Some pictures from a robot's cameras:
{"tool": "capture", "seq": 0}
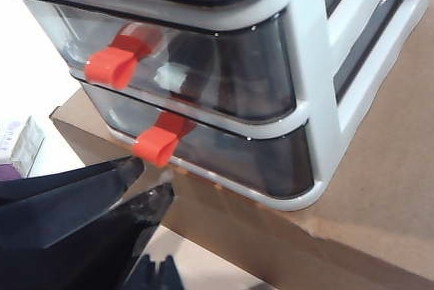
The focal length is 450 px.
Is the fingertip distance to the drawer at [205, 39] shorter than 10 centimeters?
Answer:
yes
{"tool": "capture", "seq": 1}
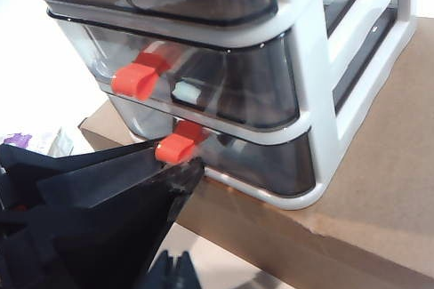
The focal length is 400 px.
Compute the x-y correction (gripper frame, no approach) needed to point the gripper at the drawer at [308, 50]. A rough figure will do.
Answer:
Roughly 4 centimeters to the right and 2 centimeters up.
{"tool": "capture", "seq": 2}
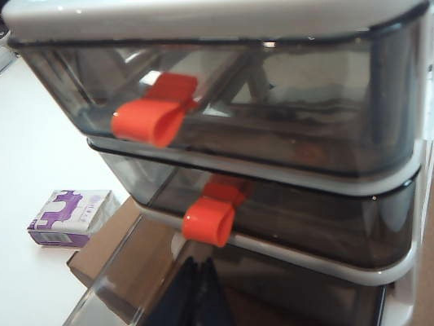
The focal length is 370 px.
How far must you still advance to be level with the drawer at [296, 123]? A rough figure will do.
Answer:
Approximately 2 centimeters.
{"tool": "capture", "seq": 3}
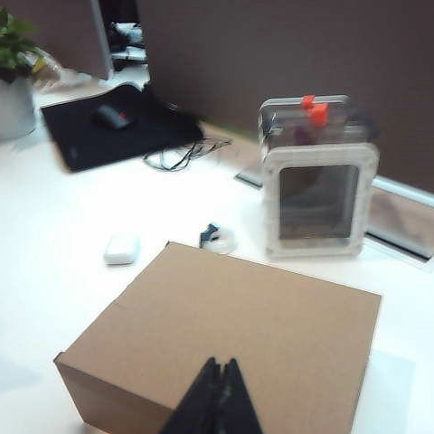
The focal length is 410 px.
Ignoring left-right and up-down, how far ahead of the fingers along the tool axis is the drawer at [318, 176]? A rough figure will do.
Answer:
Roughly 40 centimeters ahead of the tips.
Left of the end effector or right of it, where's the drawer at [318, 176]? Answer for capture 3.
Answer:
Right, no doubt.
